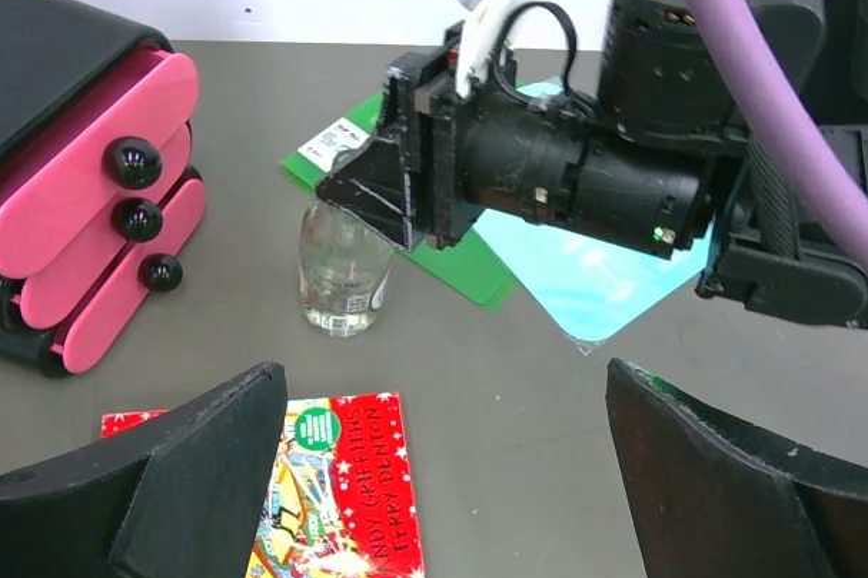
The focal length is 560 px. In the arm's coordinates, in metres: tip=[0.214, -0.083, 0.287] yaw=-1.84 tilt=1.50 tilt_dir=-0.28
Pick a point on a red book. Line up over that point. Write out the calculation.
Red book: at (339, 532)
Going straight down, the gripper lands at: (370, 562)
Gap right in the picture ~ -0.021 m
Gap up in the picture ~ 0.016 m
Picture right, in the arm's axes = (cos(yaw), sin(yaw)) = (cos(-1.84), sin(-1.84)) = (-0.266, -0.964)
Picture up, in the arm's axes = (-sin(yaw), cos(yaw)) = (0.964, -0.266)
Move = gap right * picture right + gap up * picture up = -0.021 * (-0.266, -0.964) + 0.016 * (0.964, -0.266) = (0.021, 0.016) m
Goal = tip + move = (0.214, -0.083) + (0.021, 0.016) = (0.235, -0.067) m
Length of the move = sqrt(0.021**2 + 0.016**2) = 0.026 m
Lined up before the move (within 0.02 m)? 0.026 >= 0.02, so no
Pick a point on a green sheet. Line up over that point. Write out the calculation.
Green sheet: at (469, 268)
Going straight down, the gripper lands at: (370, 562)
Gap right in the picture ~ 0.071 m
Gap up in the picture ~ 0.257 m
Picture right, in the arm's axes = (cos(yaw), sin(yaw)) = (cos(-1.84), sin(-1.84)) = (-0.266, -0.964)
Picture up, in the arm's axes = (-sin(yaw), cos(yaw)) = (0.964, -0.266)
Move = gap right * picture right + gap up * picture up = 0.071 * (-0.266, -0.964) + 0.257 * (0.964, -0.266) = (0.229, -0.137) m
Goal = tip + move = (0.214, -0.083) + (0.229, -0.137) = (0.443, -0.220) m
Length of the move = sqrt(0.229**2 + (-0.137)**2) = 0.267 m
Lined up before the move (within 0.02 m)? 0.267 >= 0.02, so no
